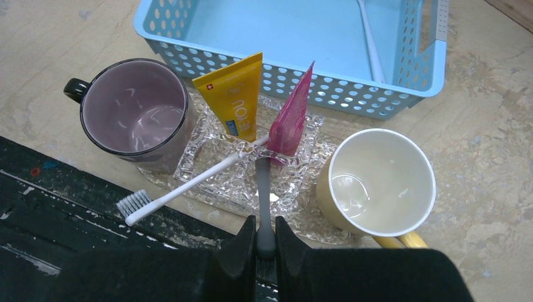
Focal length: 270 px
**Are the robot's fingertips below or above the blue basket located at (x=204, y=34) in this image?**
below

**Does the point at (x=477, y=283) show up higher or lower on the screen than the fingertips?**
lower

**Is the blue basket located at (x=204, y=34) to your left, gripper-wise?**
yes

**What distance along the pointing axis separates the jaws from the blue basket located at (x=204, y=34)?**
approx. 28 centimeters

